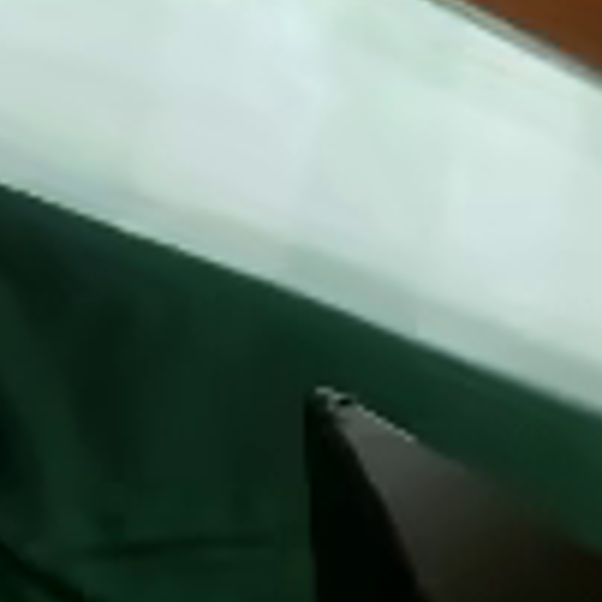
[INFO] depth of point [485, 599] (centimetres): 8.3
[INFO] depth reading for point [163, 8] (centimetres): 27.2
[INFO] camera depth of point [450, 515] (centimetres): 9.3
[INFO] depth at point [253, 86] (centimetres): 28.6
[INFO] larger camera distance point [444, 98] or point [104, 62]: point [444, 98]
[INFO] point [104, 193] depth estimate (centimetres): 26.2
